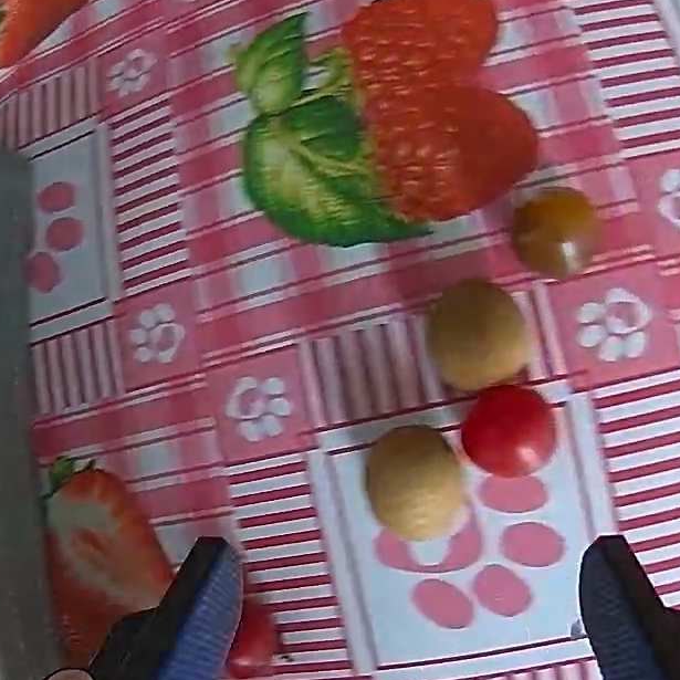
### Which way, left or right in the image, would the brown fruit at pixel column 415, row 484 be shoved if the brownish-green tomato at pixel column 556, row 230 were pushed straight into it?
Left

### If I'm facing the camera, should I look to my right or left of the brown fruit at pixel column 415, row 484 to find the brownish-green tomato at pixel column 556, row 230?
Left

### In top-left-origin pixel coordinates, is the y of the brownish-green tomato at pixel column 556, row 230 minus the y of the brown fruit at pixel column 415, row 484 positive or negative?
Negative

